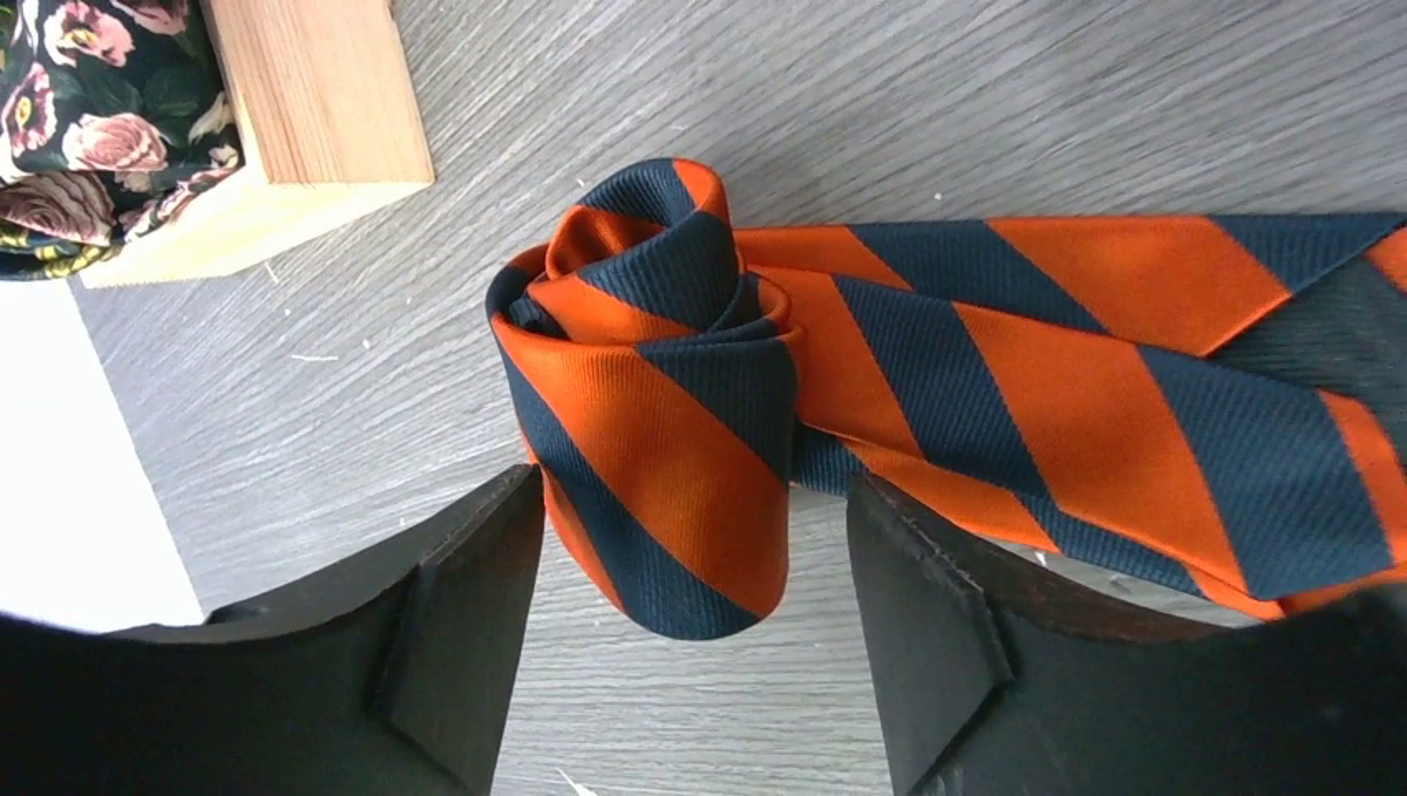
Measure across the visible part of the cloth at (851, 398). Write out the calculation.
Real span ≈ 13.8 cm
Edge pixels: (513, 398), (1354, 398)
Span in the image = 1354 − 513 = 841 px
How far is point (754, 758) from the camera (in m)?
0.212
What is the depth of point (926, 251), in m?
0.143
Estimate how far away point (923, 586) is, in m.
0.101
